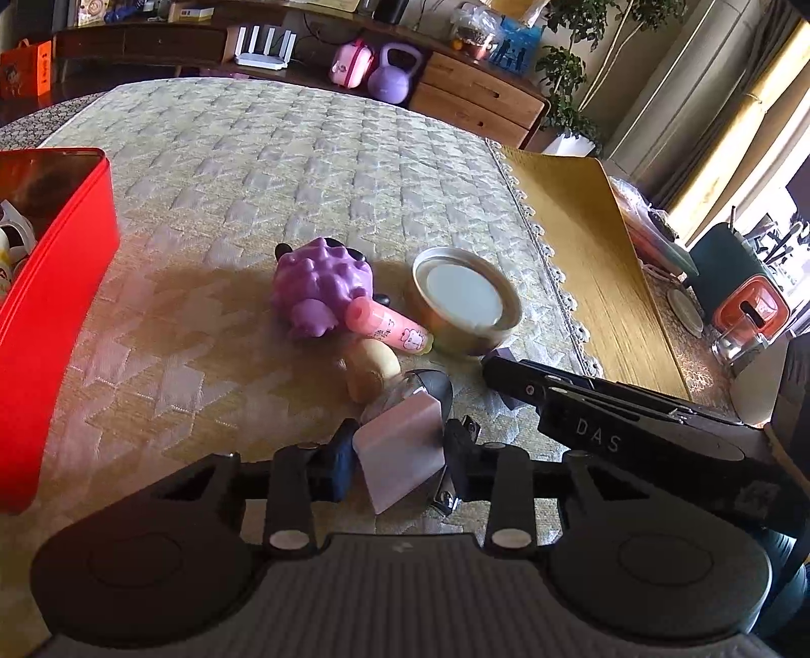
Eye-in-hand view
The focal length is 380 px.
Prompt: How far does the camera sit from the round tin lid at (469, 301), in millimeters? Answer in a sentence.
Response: The camera sees the round tin lid at (469, 301) at a depth of 228 mm.

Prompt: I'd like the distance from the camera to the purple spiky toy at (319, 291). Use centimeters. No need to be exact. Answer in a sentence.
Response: The distance from the camera to the purple spiky toy at (319, 291) is 17 cm.

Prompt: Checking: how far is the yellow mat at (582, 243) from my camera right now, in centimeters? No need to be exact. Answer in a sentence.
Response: The yellow mat at (582, 243) has a depth from the camera of 41 cm.

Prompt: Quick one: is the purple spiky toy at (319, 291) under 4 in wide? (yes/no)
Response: Yes.

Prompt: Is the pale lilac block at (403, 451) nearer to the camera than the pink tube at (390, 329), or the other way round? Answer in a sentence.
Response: Comparing how far the pink tube at (390, 329) and the pale lilac block at (403, 451) are from the camera, the nearer is the pale lilac block.

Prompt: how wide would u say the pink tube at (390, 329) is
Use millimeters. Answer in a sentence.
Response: A gripper closing on the pink tube at (390, 329) needs an opening of about 16 mm.

